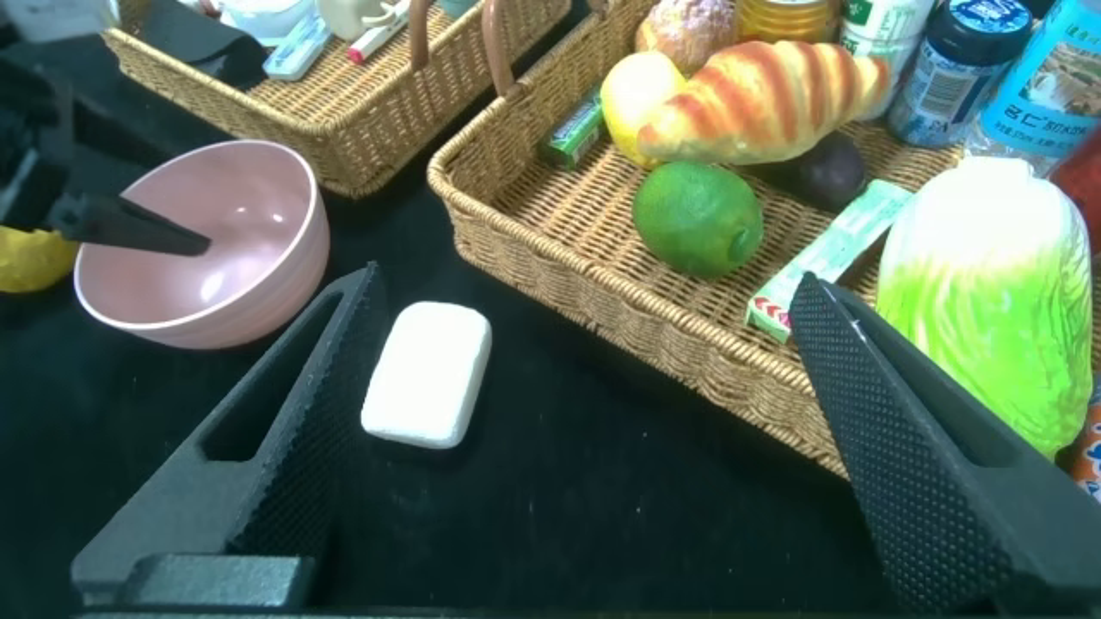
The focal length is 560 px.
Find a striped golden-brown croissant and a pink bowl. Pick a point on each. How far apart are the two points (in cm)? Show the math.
Striped golden-brown croissant: pixel (769, 95), depth: about 30.4 cm
Pink bowl: pixel (162, 293), depth: about 36.7 cm
Offset across the image: about 39.1 cm
Depth offset = 36.7 - 30.4 = 6.3 cm
Straight-line distance = sqrt(offset across the image^2 + depth offset^2) = sqrt(39.1^2 + 6.3^2) = 39.6 cm
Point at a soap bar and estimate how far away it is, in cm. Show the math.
Pixel: (425, 379)
Edge pixels: (408, 442), (447, 304)
Apparent size = sqrt((447 - 408)^2 + (442 - 304)^2) = 143 px
Actual size: about 8.5 cm
Distance = focal length * actual size / apparent size = 560 * 8.5 / 143 = 33.3 cm
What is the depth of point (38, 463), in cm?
34.2
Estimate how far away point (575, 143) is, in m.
0.41
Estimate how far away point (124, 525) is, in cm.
7.0
